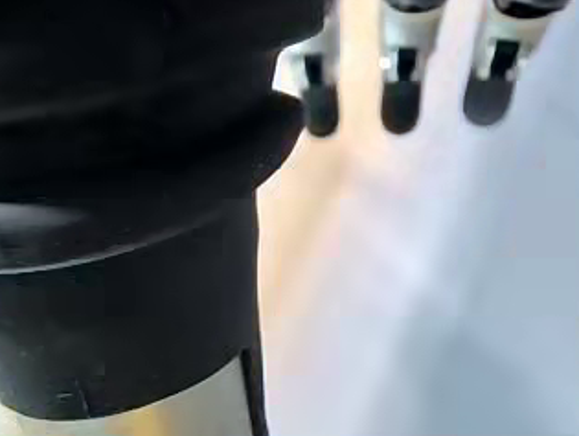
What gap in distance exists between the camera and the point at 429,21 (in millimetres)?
141

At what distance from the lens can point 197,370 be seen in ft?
0.261

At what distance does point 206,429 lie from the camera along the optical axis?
84 mm

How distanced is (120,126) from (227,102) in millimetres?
13

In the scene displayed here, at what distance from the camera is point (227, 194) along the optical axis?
0.219 ft

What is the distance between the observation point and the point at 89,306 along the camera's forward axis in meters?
0.069

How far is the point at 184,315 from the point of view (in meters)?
0.074

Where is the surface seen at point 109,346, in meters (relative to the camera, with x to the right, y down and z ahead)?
(-0.023, 0.016, 0.073)

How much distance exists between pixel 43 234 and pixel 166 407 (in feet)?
0.108

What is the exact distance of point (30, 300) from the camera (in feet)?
0.220

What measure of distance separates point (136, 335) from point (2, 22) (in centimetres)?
4.0

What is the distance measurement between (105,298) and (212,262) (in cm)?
1.4

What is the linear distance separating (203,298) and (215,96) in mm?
27

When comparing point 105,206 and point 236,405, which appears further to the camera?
point 236,405

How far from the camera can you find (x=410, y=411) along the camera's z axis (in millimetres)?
413

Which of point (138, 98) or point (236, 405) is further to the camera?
point (236, 405)

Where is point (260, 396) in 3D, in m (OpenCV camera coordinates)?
(-0.005, 0.029, 0.093)

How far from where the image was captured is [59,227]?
0.058m

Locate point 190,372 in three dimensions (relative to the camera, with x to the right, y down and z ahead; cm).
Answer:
(-1.3, 2.1, 7.9)
